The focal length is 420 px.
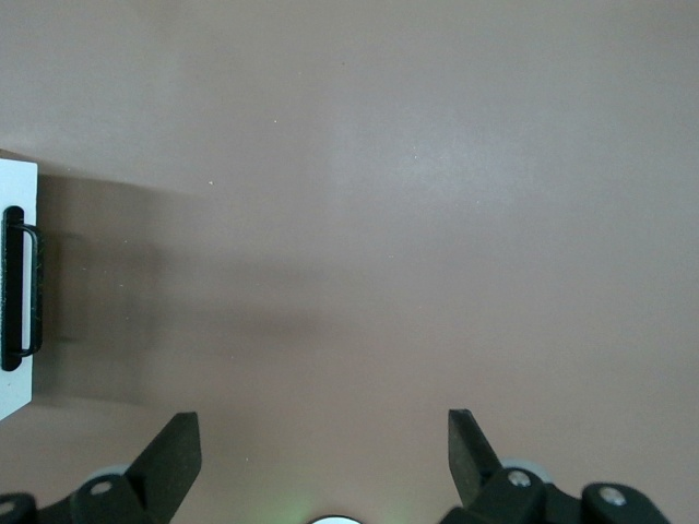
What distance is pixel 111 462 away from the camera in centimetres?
70.3

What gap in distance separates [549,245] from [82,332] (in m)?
0.742

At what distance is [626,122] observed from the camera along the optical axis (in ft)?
1.974

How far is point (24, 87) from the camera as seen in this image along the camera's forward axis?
61.8cm

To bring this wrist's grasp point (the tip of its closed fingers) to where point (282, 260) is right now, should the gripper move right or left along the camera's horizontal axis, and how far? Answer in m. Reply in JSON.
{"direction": "left", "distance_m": 0.096}

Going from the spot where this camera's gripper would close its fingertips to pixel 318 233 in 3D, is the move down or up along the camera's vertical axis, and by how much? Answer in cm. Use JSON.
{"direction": "up", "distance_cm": 10.6}

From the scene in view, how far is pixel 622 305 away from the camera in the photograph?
25.20 inches

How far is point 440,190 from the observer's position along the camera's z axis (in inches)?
24.55

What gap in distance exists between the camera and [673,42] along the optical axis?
0.584 metres

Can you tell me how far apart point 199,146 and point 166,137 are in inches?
2.00

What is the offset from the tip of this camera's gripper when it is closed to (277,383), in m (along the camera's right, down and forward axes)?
(-0.108, 0.132, 0.510)

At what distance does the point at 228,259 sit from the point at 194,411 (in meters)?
0.258

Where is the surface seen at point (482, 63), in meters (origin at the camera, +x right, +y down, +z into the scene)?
(0.185, -0.284, 0.596)

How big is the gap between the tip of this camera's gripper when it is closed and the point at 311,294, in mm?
491

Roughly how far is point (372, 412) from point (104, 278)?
0.473 m

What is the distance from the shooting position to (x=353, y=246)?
639 mm

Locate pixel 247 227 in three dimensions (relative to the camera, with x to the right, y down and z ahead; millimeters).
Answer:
(-159, -55, 640)

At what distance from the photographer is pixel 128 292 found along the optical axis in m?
0.659

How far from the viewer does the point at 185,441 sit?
13.6 cm

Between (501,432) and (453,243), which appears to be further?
(501,432)

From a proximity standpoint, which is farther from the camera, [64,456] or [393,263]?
[64,456]

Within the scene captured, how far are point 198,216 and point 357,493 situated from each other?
0.519 m

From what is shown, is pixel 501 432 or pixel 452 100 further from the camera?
pixel 501 432

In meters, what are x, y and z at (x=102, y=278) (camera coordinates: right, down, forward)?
(-0.392, 0.024, 0.657)
